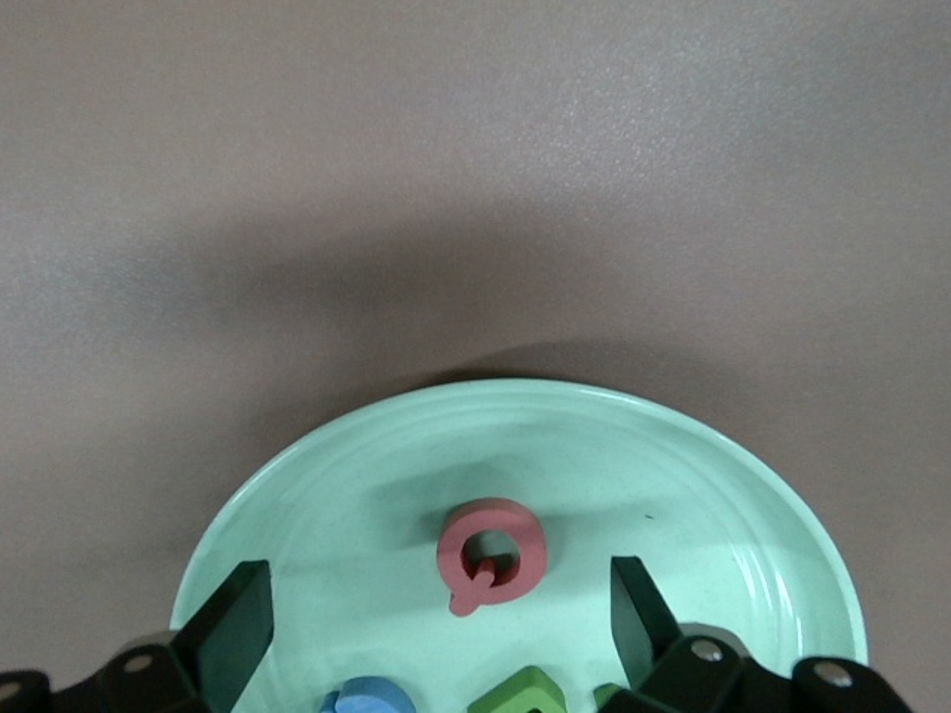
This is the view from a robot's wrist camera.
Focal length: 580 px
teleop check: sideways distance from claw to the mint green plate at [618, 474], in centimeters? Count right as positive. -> 5.2
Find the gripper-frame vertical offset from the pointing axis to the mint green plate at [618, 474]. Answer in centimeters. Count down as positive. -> -2.6
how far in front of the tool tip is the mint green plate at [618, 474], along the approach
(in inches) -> 0.2
